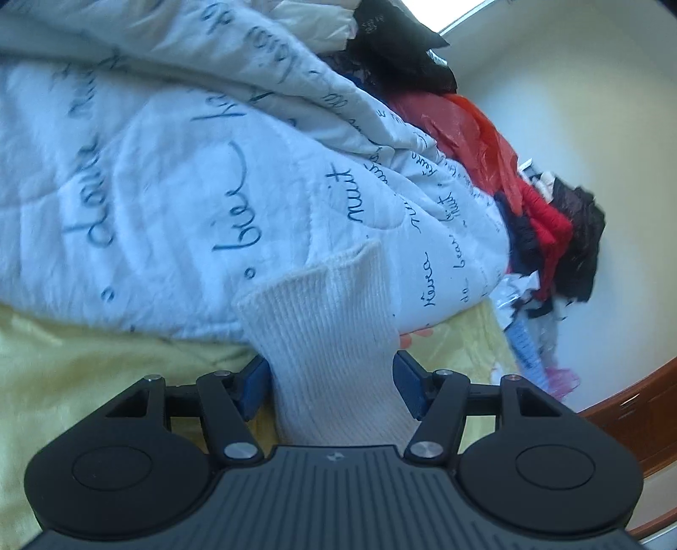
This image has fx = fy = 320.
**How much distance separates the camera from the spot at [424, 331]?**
224 mm

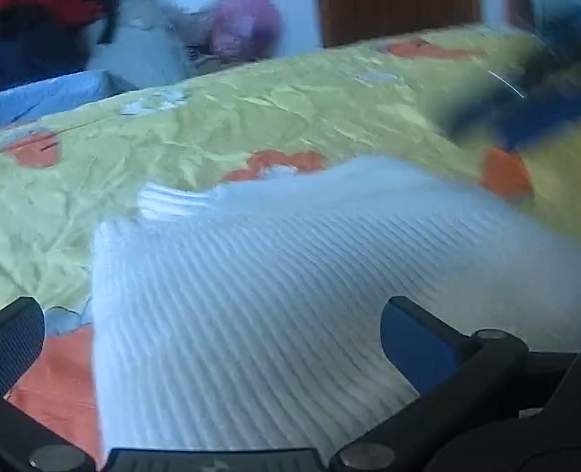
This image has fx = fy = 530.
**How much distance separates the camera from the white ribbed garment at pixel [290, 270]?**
227 mm

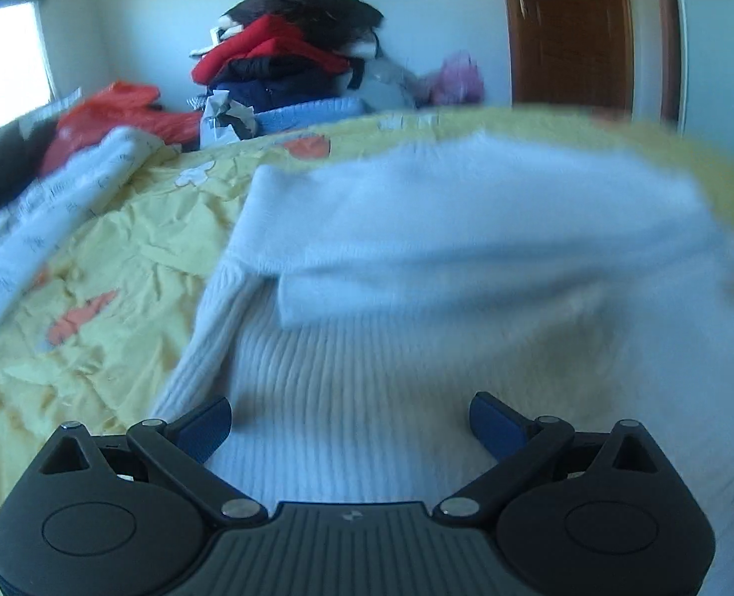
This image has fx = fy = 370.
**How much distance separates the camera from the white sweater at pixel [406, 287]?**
198 mm

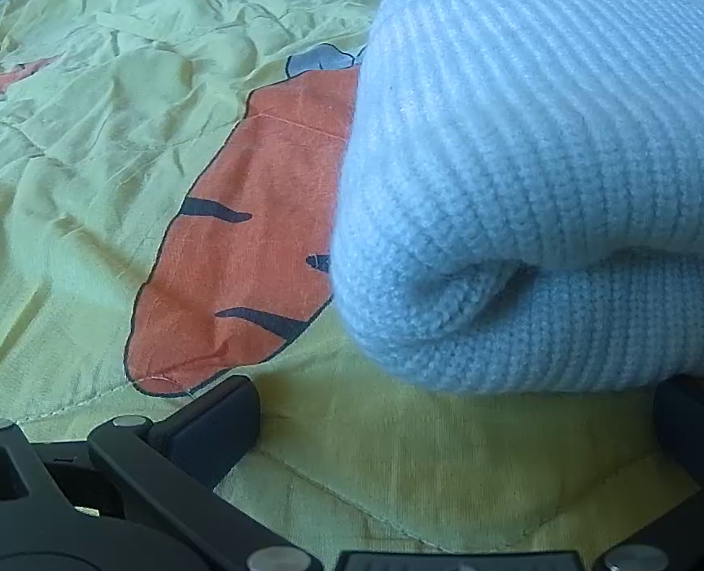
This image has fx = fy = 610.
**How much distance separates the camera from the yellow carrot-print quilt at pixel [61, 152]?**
254 mm

